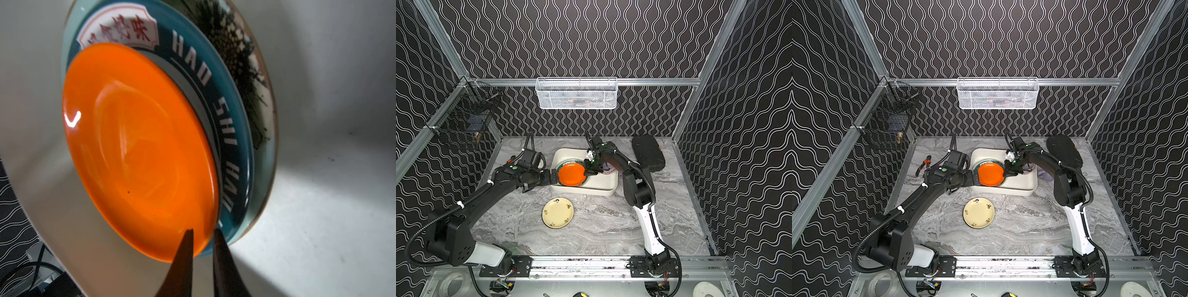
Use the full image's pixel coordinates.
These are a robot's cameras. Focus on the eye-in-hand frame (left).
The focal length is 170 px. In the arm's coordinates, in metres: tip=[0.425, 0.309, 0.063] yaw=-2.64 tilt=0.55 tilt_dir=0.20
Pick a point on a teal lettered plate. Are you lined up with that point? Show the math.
Teal lettered plate: pixel (233, 143)
Where the gripper would land: (206, 231)
Gap right in the image ≈ 0.010 m
Gap up in the image ≈ 0.050 m
Image right, in the arm's axes = (cos(yaw), sin(yaw)) = (cos(-2.64), sin(-2.64)) = (-0.877, -0.481)
Image up, in the arm's axes = (-sin(yaw), cos(yaw)) = (0.481, -0.877)
Move = gap right × image right + gap up × image up = 0.010 × (-0.877, -0.481) + 0.050 × (0.481, -0.877) = (0.015, -0.049) m
New position = tip + move = (0.425, 0.309) + (0.015, -0.049) = (0.440, 0.260) m
Distance to move = √(0.015² + (-0.049)²) = 0.051 m
Lined up (within 0.02 m)? 0.051 ≥ 0.02, so no
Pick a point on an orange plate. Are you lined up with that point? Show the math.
Orange plate: pixel (138, 154)
Where the gripper would land: (206, 231)
Gap right in the image ≈ -0.066 m
Gap up in the image ≈ 0.029 m
Image right, in the arm's axes = (cos(yaw), sin(yaw)) = (cos(-2.64), sin(-2.64)) = (-0.877, -0.481)
Image up, in the arm's axes = (-sin(yaw), cos(yaw)) = (0.481, -0.877)
Move = gap right × image right + gap up × image up = -0.066 × (-0.877, -0.481) + 0.029 × (0.481, -0.877) = (0.072, 0.006) m
New position = tip + move = (0.425, 0.309) + (0.072, 0.006) = (0.497, 0.315) m
Distance to move = √(0.072² + 0.006²) = 0.072 m
Lined up (within 0.02 m)? 0.072 ≥ 0.02, so no
